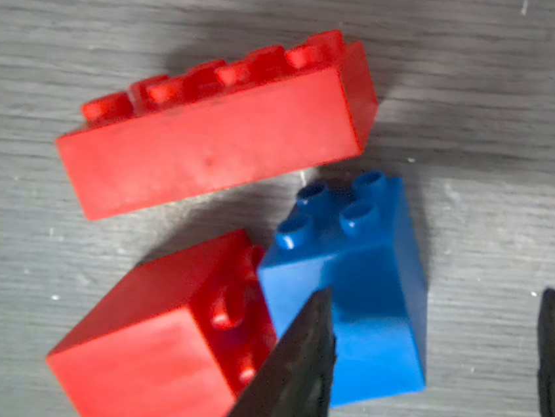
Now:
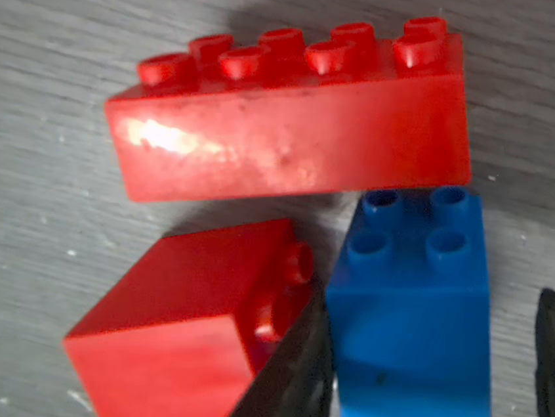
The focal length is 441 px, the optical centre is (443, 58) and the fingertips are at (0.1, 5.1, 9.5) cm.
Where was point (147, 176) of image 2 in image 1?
[99, 197]
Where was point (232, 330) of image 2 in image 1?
[190, 320]
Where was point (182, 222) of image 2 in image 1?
[150, 251]
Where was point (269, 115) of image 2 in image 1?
[190, 125]
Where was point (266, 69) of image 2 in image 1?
[186, 91]
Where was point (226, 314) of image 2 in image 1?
[183, 307]
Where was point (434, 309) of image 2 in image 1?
[352, 267]
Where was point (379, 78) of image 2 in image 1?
[277, 80]
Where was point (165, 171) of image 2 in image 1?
[113, 189]
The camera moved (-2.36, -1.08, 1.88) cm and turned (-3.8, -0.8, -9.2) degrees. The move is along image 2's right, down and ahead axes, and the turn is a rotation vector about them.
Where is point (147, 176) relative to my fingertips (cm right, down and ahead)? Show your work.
Match in image 1: (99, 197)
Lens distortion: small
Corrected for the turn = (99, 197) rotated by (3.8, 0.8, 9.2) degrees = (99, 110)
Parallax in y = 110 - 176 = -66 px
Pixels from centre = 110 - 58 = 52 px
Depth = (focal length * move down - pixels from centre * move ahead) / parallax = (441 * (-1.08) - 52 * 1.88) / (-66) = (-476.28 - 97.76) / (-66) = -574.04 / (-66) = 8.7 cm
Right of the camera = (x - centre x) * depth / focal length = (147 - 443) * 8.7 / 441 = -5.8 cm
Down from the camera = (y - centre y) * depth / focal length = (176 - 58) * 8.7 / 441 = 2.3 cm
Offset = (right, down, depth) - fingertips = (-5.8, 2.3, 8.7) - (0.1, 5.1, 9.5) = (-5.9, -2.8, -0.8) cm
Is that point where the fingertips would close? no
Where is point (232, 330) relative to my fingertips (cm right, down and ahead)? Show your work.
Match in image 1: (190, 320)
Lens distortion: small
Corrected for the turn = (190, 320) rotated by (3.8, 0.8, 9.2) degrees = (172, 239)
Parallax in y = 239 - 330 = -91 px
Pixels from centre = 239 - 58 = 181 px
Depth = (focal length * move down - pixels from centre * move ahead) / parallax = (441 * (-1.08) - 181 * 1.88) / (-91) = (-476.28 - 340.28) / (-91) = -816.56 / (-91) = 9.0 cm
Right of the camera: about -4.3 cm
Down from the camera: about 5.2 cm
Offset = (right, down, depth) - fingertips = (-4.3, 5.2, 9.0) - (0.1, 5.1, 9.5) = (-4.4, 0.1, -0.5) cm
Is that point where the fingertips would close? maybe
